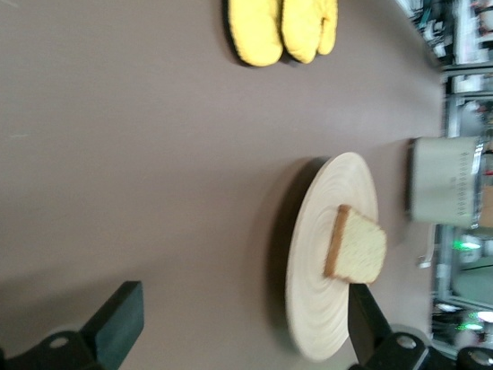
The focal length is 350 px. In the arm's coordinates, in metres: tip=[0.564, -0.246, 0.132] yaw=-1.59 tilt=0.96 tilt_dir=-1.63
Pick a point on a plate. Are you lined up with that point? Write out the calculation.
Plate: pixel (316, 298)
Going straight down, the gripper lands at: (95, 236)
Offset right in the picture ~ 0.297 m
Offset up in the picture ~ -0.179 m
Picture right, in the arm's axes = (cos(yaw), sin(yaw)) = (cos(-1.59), sin(-1.59)) = (-0.019, -1.000)
Picture up, in the arm's axes = (-sin(yaw), cos(yaw)) = (1.000, -0.019)
Move = offset right * picture right + offset up * picture up = 0.297 * (-0.019, -1.000) + (-0.179) * (1.000, -0.019) = (-0.185, -0.294) m
Goal = tip + move = (0.564, -0.246) + (-0.185, -0.294) = (0.379, -0.540) m
Length of the move = sqrt((-0.185)**2 + (-0.294)**2) = 0.347 m
Lined up (within 0.02 m)? 0.347 >= 0.02, so no
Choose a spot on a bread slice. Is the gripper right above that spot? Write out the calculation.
Bread slice: pixel (357, 253)
Going straight down, the gripper lands at: (95, 236)
Offset right in the picture ~ 0.384 m
Offset up in the picture ~ -0.137 m
Picture right, in the arm's axes = (cos(yaw), sin(yaw)) = (cos(-1.59), sin(-1.59)) = (-0.019, -1.000)
Picture up, in the arm's axes = (-sin(yaw), cos(yaw)) = (1.000, -0.019)
Move = offset right * picture right + offset up * picture up = 0.384 * (-0.019, -1.000) + (-0.137) * (1.000, -0.019) = (-0.144, -0.381) m
Goal = tip + move = (0.564, -0.246) + (-0.144, -0.381) = (0.420, -0.627) m
Length of the move = sqrt((-0.144)**2 + (-0.381)**2) = 0.407 m
Lined up (within 0.02 m)? 0.407 >= 0.02, so no
